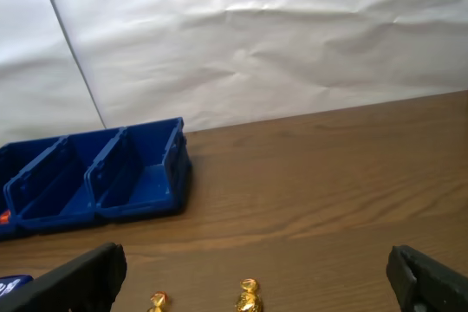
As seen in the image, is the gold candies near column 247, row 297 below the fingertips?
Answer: yes
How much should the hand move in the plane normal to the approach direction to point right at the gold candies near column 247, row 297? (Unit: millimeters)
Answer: left: 13 millimeters, down: 161 millimeters
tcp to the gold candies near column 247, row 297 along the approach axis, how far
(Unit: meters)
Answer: about 0.094 meters
